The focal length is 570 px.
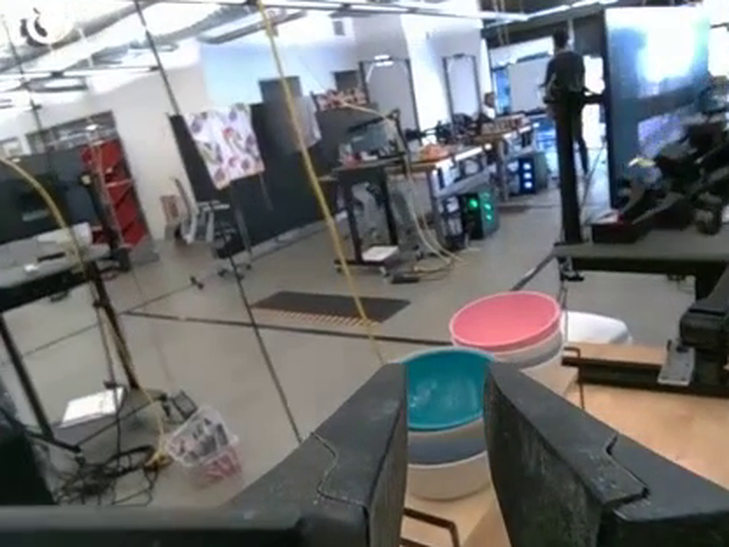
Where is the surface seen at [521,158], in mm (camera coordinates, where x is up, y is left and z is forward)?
(1147, -1575, 5627)

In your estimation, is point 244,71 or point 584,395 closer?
point 584,395

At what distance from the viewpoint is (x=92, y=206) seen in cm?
290.3

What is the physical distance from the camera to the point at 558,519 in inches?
2.76

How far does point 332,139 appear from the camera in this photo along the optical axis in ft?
18.72

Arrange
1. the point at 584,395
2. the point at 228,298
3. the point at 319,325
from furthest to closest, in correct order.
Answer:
the point at 228,298 > the point at 319,325 > the point at 584,395

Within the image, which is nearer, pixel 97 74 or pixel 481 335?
pixel 481 335

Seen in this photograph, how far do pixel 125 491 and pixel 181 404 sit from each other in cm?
66.0

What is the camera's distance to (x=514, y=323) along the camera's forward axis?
0.78 metres

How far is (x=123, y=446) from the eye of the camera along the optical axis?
2911 millimetres

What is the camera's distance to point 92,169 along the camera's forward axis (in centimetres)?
290.8

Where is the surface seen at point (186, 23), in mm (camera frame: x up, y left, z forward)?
(2342, 1661, 5512)

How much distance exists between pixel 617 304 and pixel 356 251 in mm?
2501

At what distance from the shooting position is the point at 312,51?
571.4cm

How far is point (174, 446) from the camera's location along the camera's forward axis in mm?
2546

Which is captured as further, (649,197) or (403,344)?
(403,344)

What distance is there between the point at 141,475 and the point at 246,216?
3665 mm

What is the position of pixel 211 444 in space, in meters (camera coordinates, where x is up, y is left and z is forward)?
(-0.758, 0.675, 2.531)

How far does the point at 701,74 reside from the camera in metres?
1.60

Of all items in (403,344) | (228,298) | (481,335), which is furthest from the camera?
(228,298)

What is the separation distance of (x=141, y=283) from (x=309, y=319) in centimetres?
243.0

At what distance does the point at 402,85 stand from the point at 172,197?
2527mm

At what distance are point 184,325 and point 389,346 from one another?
2021mm
